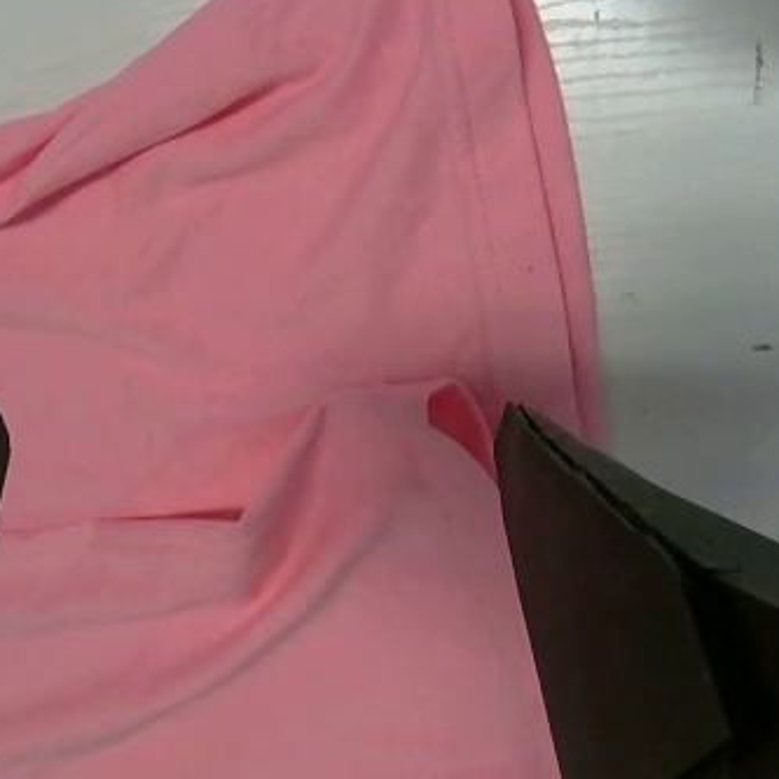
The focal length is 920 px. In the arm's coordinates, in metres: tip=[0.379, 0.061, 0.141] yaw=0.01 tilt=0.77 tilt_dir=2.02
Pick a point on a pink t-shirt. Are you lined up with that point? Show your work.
Pink t-shirt: pixel (249, 286)
Going straight down, the gripper lands at: (434, 301)
Error right in the picture ≈ -0.059 m
Error up in the picture ≈ 0.001 m
Picture right, in the arm's axes = (cos(yaw), sin(yaw)) = (cos(0.01), sin(0.01)) = (1.000, 0.010)
Picture up, in the arm's axes = (-sin(yaw), cos(yaw)) = (-0.010, 1.000)
Move = error right * picture right + error up * picture up = -0.059 * (1.000, 0.010) + 0.001 * (-0.010, 1.000) = (-0.059, 0.000) m
Goal = tip + move = (0.379, 0.061) + (-0.059, 0.000) = (0.320, 0.061) m
Length of the move = sqrt((-0.059)^2 + 0.000^2) = 0.059 m
Lined up (within 0.02 m)? 0.059 >= 0.02, so no
